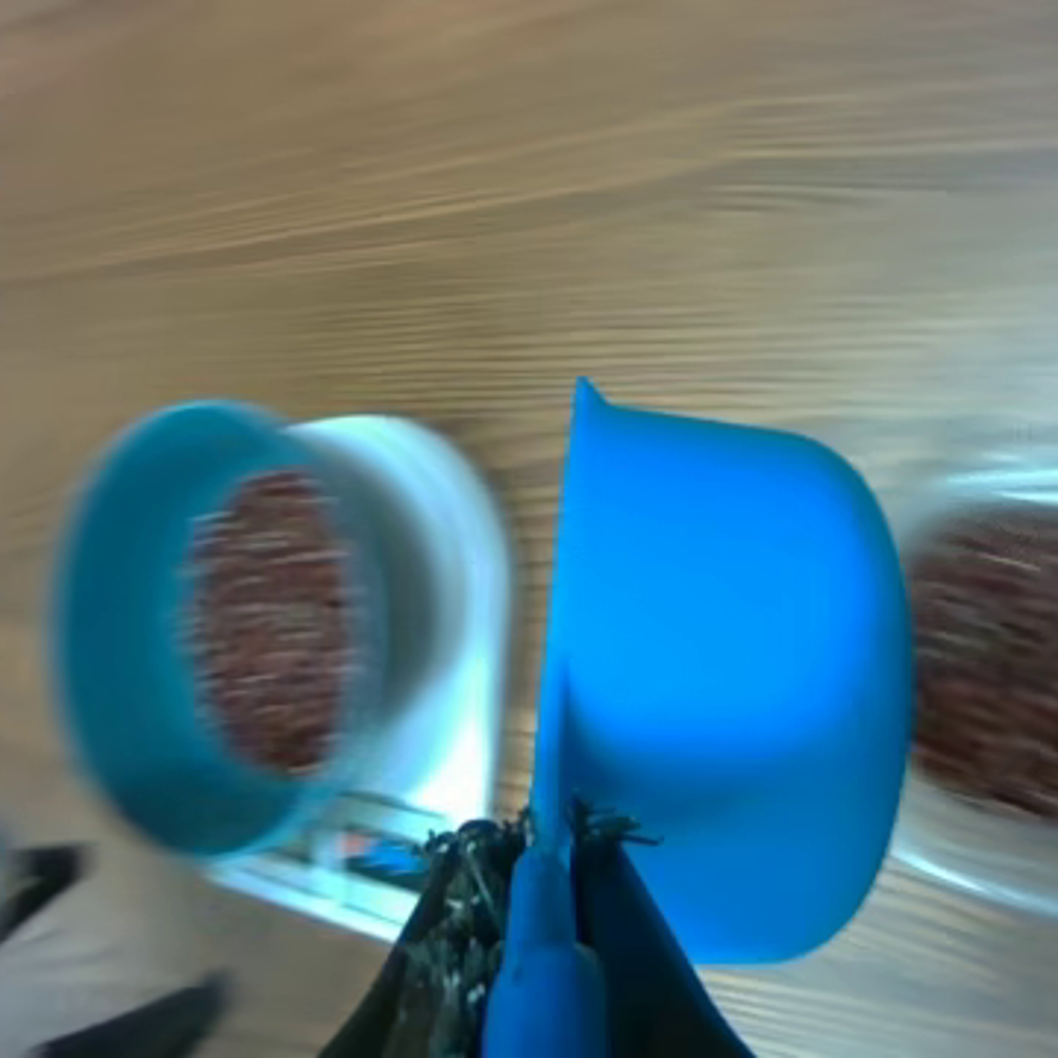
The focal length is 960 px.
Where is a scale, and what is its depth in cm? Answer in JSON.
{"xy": [345, 877], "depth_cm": 41.7}
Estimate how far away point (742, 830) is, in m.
0.112
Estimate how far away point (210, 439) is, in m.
0.381
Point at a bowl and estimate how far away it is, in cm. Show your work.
Position in the image: (213, 806)
Endpoints: (218, 401), (218, 856)
Size in pixels = 856 - 401 = 455 px
Physical size ~ 16.9 cm
Distance from the camera = focal length * physical size / size in pixels = 960 * 16.9 / 455 = 35.7 cm
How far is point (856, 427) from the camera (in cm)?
34.5
